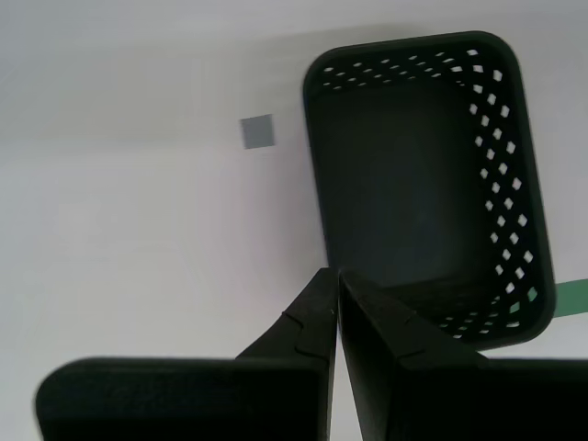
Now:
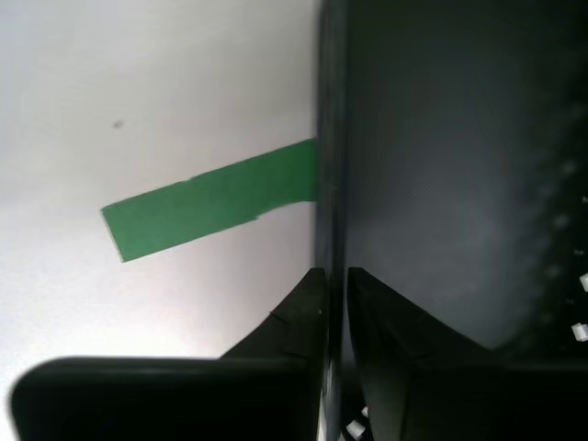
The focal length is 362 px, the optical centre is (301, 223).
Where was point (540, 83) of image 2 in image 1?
out of view
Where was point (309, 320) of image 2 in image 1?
on the gripper
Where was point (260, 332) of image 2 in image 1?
on the gripper
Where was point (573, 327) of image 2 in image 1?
out of view
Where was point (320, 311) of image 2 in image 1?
on the gripper
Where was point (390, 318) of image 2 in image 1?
on the gripper
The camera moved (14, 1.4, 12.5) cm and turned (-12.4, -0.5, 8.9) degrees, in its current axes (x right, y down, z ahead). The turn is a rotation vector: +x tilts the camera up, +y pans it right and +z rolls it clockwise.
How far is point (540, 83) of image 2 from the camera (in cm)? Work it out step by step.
Same point in image 1: out of view, so can't triangulate
Depth by eye ≈ 14.7 cm
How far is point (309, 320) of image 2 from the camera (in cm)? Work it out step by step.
Same point in image 1: it moves with the camera, so can't triangulate
Depth by eye ≈ 7.0 cm
